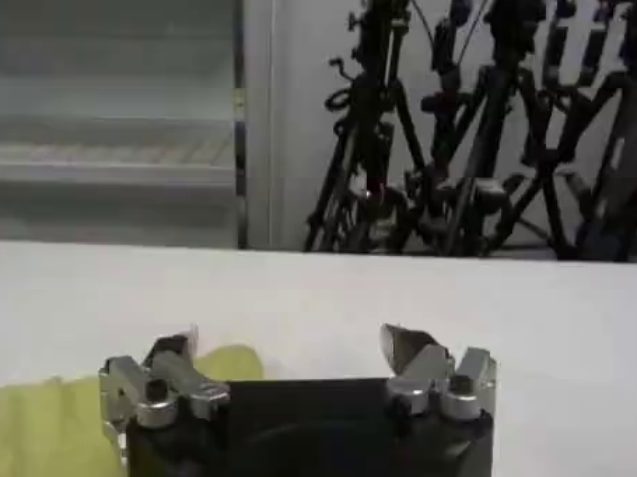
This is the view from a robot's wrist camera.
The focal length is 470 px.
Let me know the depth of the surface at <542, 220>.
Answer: Around 1325 mm.
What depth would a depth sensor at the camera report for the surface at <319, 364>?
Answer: I'd say 292 mm.
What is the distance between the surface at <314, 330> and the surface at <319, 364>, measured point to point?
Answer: The distance is about 35 mm.
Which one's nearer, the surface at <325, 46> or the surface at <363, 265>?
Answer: That would be the surface at <363, 265>.
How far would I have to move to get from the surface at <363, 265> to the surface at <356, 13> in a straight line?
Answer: Roughly 1021 mm.
